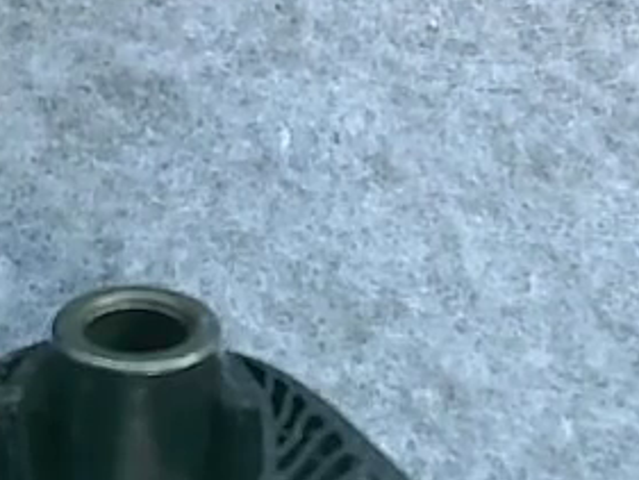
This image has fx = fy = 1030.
I'd like the distance from the camera to the spot at column 578, row 76. No need to be exact. -> It's about 7in away.
I'd like the distance from the camera to the spot at column 255, row 292. No need to be exact. -> It's about 6in away.
I'd like the distance from the camera to the gripped sleeve near column 130, row 442. No need to be exact. -> It's about 4in away.
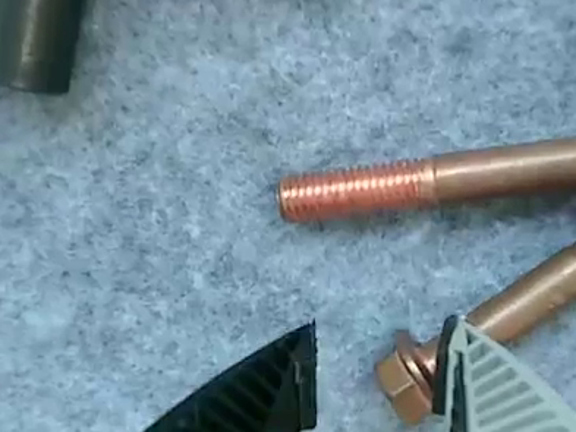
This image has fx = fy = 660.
I'd like the distance from the camera to the spot at column 150, row 290. No need to be exact. -> It's about 6in away.
I'd like the distance from the camera to the spot at column 329, row 161. No need to be exact. -> It's about 5in away.
I'd like the distance from the camera to the spot at column 169, row 16. No need to be exact. -> It's about 5in away.
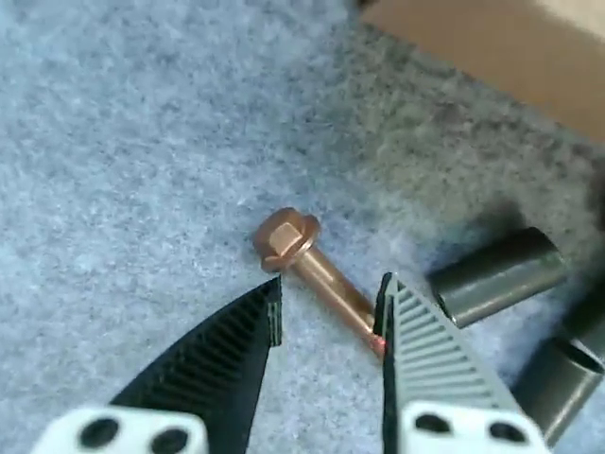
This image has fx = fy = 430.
I'd like the distance from the camera to the copper bolt near column 311, row 264. No need to be exact. -> It's about 5in away.
I'd like the distance from the camera to the spot at column 402, row 344. No need to be exact. -> It's about 4in away.
I'd like the distance from the camera to the spot at column 267, row 256. No need to be exact. -> It's about 5in away.
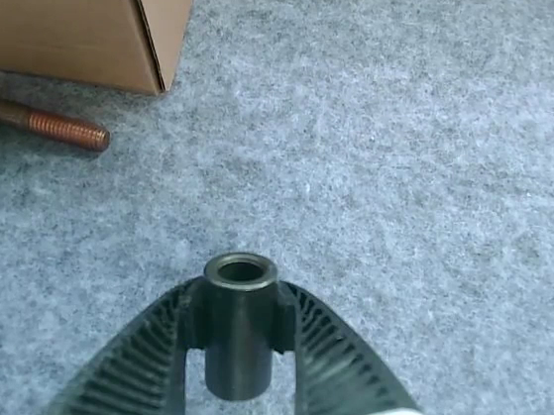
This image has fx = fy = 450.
I'd like the distance from the camera to the black sleeve near column 238, row 321. No need to be exact. -> It's about 4in away.
I'd like the distance from the camera to the spot at column 406, row 404. No need to be exact. -> It's about 3in away.
I'd like the distance from the camera to the spot at column 267, row 104. No need to be exact. -> It's about 7in away.
